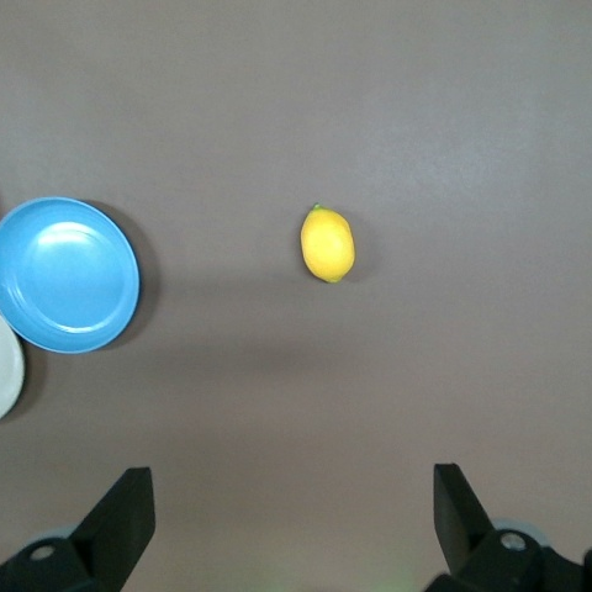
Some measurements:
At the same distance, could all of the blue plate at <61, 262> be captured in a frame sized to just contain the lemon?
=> No
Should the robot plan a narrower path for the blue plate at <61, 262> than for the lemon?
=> No
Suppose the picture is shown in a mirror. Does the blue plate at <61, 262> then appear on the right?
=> Yes
